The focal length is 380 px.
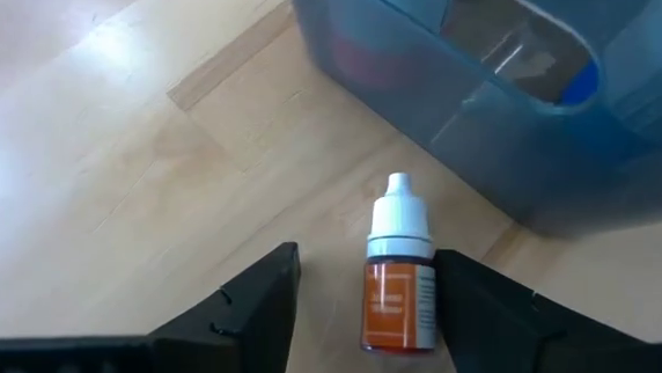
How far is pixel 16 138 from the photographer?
0.13 m

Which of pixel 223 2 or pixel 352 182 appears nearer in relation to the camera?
pixel 352 182

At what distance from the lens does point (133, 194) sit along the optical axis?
12.5 centimetres

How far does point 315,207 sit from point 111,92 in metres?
0.09

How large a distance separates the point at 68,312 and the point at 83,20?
0.11 m

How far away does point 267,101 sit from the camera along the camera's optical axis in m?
0.13

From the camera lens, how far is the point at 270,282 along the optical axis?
0.254ft

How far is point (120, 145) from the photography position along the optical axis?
131 mm

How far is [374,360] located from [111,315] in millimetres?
80

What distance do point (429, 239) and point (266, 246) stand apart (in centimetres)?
5.0

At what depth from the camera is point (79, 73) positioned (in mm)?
142

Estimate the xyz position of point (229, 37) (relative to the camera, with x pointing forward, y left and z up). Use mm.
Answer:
(145, 39, 57)

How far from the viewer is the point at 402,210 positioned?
10.1 cm

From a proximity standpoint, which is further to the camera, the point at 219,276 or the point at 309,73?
the point at 309,73

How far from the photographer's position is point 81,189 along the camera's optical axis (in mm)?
126

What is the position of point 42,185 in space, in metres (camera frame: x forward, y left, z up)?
(0.127, 0.099, 0.000)

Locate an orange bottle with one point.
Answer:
(398, 295)
